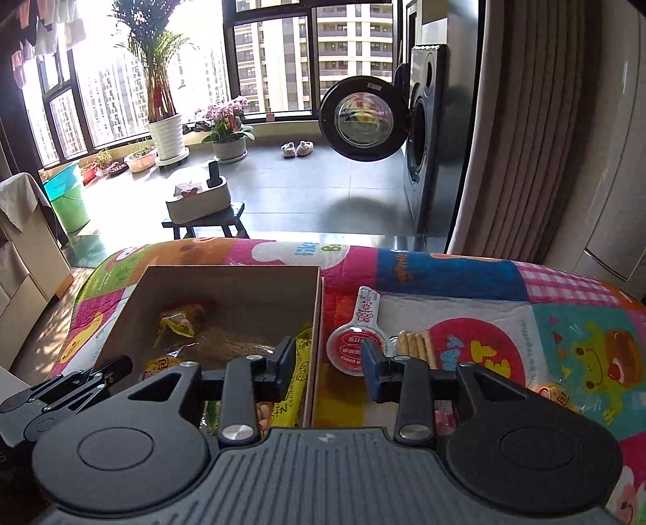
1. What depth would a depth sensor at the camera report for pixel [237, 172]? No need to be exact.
I'd estimate 2.0 m.
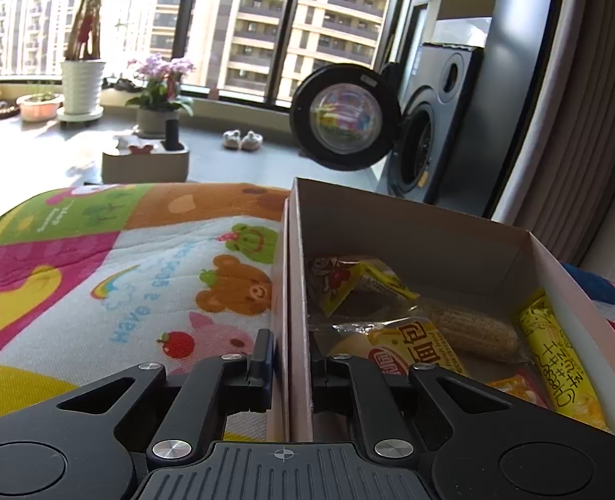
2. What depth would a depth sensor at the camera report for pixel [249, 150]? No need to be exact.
I'd estimate 2.1 m.
